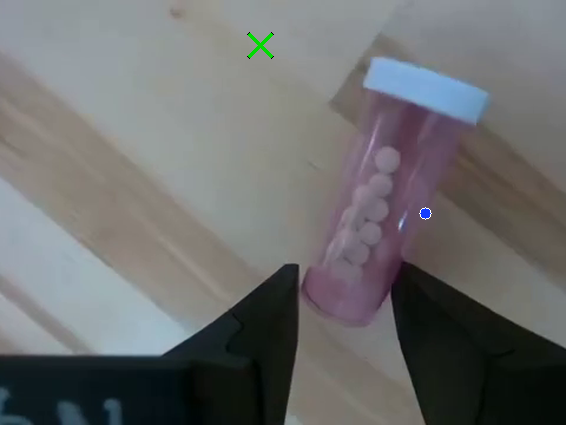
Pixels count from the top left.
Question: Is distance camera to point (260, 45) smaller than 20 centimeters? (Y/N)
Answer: Y

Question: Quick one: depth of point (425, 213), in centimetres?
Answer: 10

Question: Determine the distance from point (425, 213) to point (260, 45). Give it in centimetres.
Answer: 6

